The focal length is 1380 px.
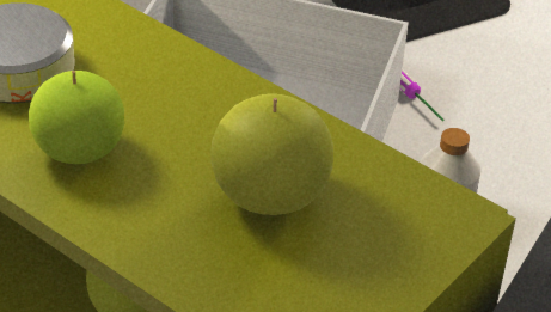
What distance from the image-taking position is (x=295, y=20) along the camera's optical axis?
1.67 m

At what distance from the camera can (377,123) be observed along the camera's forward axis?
156.6 centimetres

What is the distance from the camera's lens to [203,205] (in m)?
0.93

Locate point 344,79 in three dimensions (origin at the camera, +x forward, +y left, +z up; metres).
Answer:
(1.708, -0.086, 0.095)

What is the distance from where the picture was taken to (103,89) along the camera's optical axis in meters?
0.93

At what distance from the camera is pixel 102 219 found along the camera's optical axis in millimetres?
918

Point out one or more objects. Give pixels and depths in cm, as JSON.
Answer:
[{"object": "can", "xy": [13, 50], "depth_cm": 99.3}]

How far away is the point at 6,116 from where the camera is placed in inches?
39.07

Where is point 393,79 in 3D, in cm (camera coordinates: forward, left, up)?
(162.1, -13.9, 9.0)

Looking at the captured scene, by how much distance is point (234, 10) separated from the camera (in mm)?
1690

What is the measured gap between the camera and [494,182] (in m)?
1.60
